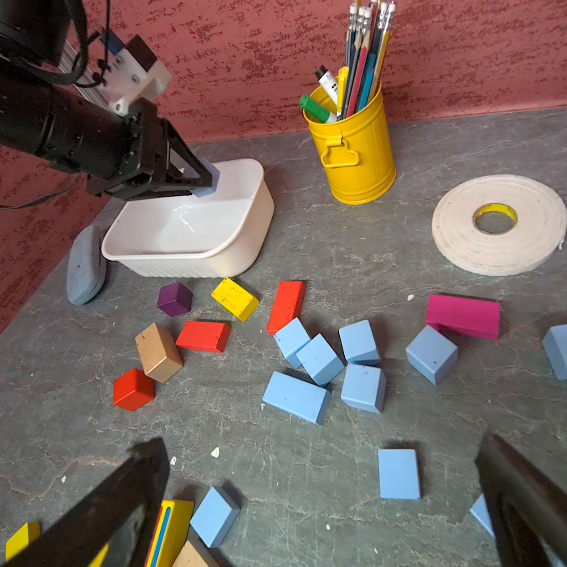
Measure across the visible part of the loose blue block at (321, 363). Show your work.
Real size ≈ 3.8 cm
Edges: (306, 344), (333, 378)
Size in the image = √((333 − 306)² + (378 − 344)²) = 43 px
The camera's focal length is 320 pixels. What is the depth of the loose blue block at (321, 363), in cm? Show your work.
Distance = focal length × real size ÷ size in the image = 320 × 3.8 ÷ 43 = 28.3 cm
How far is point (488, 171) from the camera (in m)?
0.381
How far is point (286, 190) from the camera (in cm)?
49.1
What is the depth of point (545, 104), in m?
0.421
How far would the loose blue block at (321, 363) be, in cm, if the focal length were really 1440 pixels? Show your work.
Distance = focal length × real size ÷ size in the image = 1440 × 3.8 ÷ 43 = 127.3 cm
